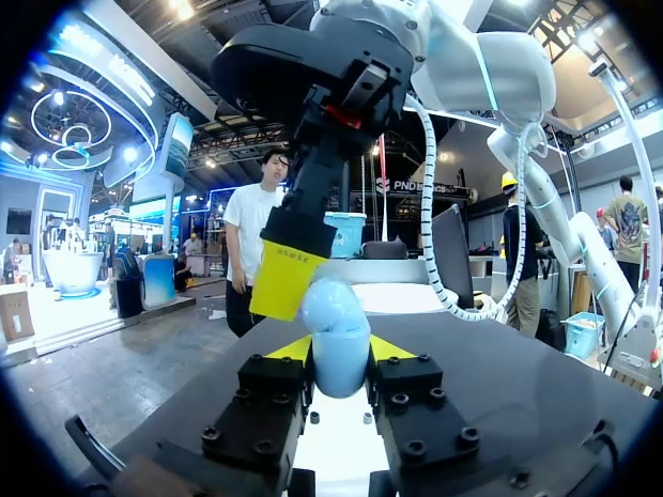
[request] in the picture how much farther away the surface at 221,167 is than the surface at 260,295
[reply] 5.59 metres.
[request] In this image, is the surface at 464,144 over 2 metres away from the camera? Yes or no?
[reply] Yes.
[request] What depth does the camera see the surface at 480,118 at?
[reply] 2.71 metres.
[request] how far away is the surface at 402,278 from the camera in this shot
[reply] 1.41 metres.
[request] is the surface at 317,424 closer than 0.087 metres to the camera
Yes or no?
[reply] No.
